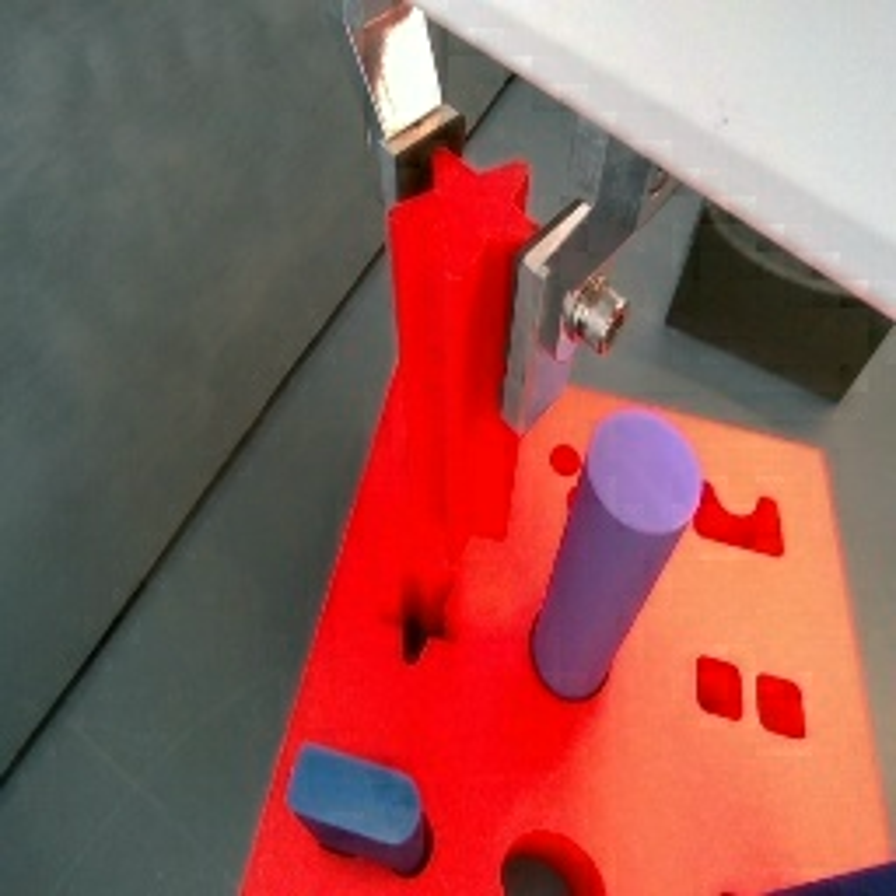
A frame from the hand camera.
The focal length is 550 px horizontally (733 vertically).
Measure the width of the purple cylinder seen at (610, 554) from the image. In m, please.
0.030 m
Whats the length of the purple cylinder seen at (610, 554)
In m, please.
I make the purple cylinder seen at (610, 554) about 0.099 m.
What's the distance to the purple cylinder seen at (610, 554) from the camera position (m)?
Somewhere near 0.156 m.
